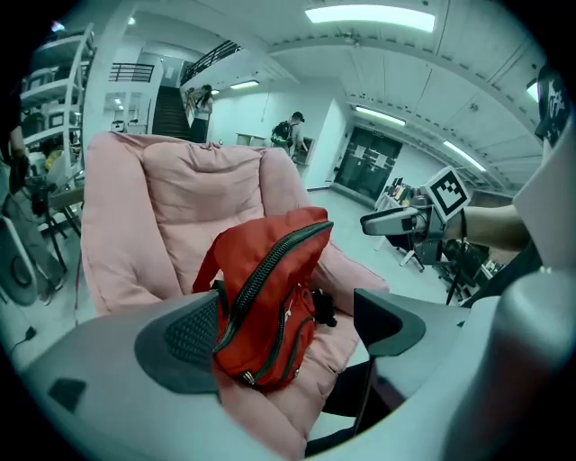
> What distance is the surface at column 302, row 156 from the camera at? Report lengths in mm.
About 2993 millimeters.
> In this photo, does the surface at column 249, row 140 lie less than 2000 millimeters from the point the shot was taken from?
No.
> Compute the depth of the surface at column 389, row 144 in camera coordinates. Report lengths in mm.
About 3484 millimeters.
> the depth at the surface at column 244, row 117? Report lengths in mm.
About 3486 millimeters.
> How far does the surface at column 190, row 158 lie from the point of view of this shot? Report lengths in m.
About 0.273 meters.
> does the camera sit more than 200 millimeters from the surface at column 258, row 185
Yes.
